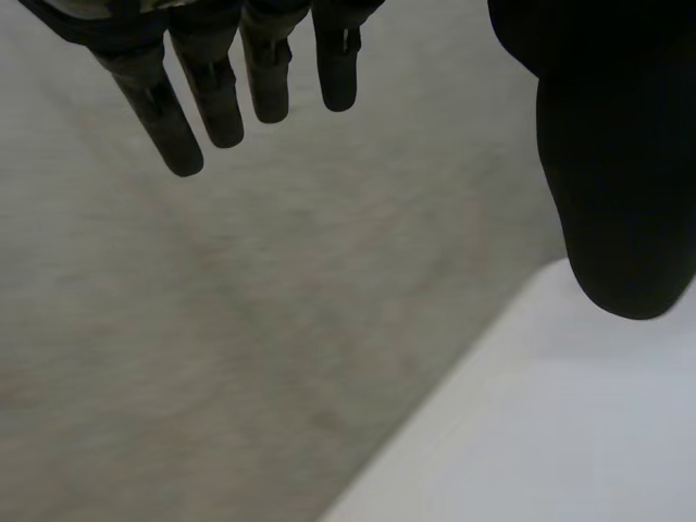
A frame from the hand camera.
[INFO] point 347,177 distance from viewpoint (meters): 0.79
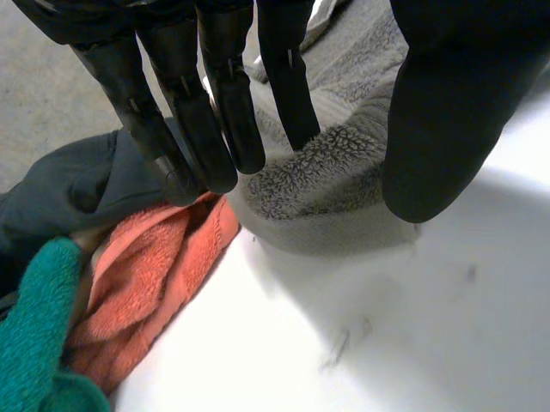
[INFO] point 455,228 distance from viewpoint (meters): 0.12
